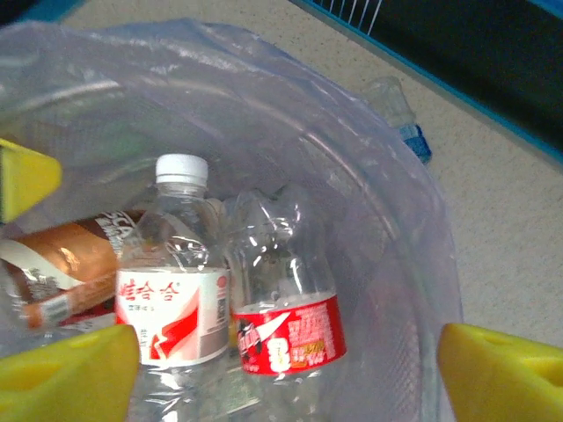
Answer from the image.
**Question:** If a tag for the gripper must sit beside it facing the bottle at (172,274), should it go on the gripper's right or left side?
**Answer:** left

**Question:** If the image were flipped left-to-right, on which side of the red label at (294,340) would the bottle at (172,274) be, left or right?
**Answer:** right

